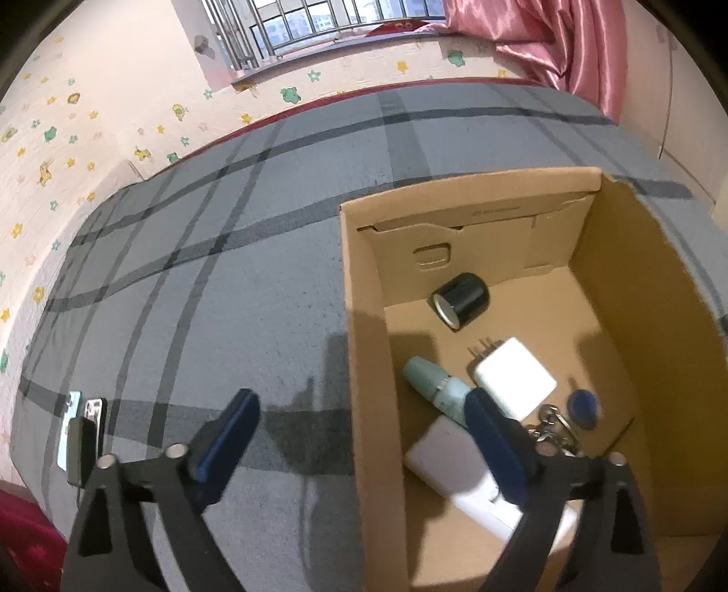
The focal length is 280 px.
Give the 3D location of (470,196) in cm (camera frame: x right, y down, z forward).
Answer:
(7.2, -7.8, 16.2)

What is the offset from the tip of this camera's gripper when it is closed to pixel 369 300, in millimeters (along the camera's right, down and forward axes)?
(5, -43, 22)

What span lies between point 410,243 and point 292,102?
1144 mm

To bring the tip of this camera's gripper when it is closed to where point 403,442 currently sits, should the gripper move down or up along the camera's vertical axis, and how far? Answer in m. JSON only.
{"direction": "down", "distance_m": 0.058}

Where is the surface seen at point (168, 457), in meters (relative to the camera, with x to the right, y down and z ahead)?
(-0.058, 0.043, 0.062)

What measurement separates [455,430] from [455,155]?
392 mm

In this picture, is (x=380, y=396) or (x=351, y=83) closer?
(x=380, y=396)

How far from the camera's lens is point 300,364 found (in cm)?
24.7

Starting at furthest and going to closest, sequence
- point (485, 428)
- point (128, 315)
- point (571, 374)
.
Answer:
point (128, 315) > point (571, 374) > point (485, 428)

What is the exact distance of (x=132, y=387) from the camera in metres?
0.276

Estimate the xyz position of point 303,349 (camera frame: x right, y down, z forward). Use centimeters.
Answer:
(-5.2, 3.1, 25.5)

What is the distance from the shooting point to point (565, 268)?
21.9 cm

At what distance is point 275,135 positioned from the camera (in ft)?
1.950

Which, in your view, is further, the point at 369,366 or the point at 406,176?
the point at 406,176

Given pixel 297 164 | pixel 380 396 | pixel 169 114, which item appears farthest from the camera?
pixel 169 114

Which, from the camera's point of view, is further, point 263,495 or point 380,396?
point 263,495

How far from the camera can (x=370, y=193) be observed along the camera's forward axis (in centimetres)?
35.7

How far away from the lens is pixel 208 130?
0.953 m

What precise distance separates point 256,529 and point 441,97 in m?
0.848

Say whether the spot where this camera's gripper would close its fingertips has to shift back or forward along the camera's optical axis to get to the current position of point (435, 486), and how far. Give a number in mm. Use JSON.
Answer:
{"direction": "forward", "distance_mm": 28}

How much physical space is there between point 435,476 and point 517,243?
0.187 m

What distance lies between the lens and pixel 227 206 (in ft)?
1.506

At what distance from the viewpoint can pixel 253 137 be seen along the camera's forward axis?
635 mm

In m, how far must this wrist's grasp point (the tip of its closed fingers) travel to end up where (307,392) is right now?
0.113

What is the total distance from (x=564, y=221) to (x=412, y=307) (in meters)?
0.158

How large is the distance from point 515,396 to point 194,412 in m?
0.289

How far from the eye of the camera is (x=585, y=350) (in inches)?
7.00
